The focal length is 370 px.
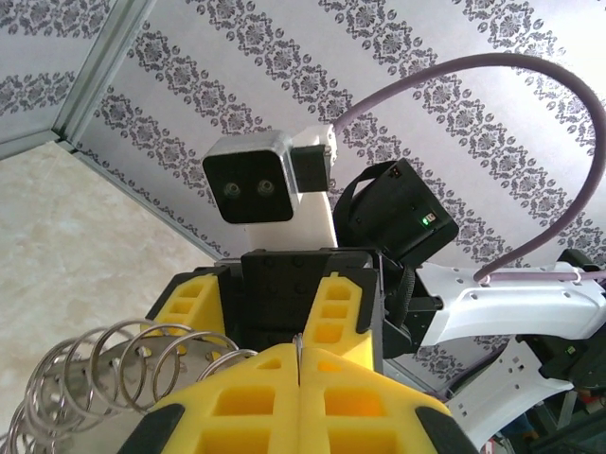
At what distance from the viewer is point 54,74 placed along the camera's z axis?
1.874 ft

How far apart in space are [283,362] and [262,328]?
0.133 meters

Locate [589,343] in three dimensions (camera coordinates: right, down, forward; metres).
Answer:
(0.283, 0.110, 0.356)

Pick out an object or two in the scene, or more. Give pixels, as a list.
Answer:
- keyring (123, 364)

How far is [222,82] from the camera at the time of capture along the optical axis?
0.647m

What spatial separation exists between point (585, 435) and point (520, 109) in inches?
147.88

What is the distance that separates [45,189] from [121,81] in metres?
0.245

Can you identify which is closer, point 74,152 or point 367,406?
point 367,406

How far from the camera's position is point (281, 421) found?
6.0 centimetres

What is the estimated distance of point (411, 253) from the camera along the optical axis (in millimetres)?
273

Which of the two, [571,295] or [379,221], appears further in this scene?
[571,295]

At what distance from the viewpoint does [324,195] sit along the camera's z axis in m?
0.191

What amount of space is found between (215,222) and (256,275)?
58.8 centimetres

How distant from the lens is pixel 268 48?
24.25 inches

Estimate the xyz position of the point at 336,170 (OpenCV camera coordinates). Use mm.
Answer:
(75, -111, 699)

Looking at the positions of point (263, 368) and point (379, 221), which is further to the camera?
point (379, 221)

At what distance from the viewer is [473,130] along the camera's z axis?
645 mm

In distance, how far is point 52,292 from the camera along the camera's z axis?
43.8 centimetres
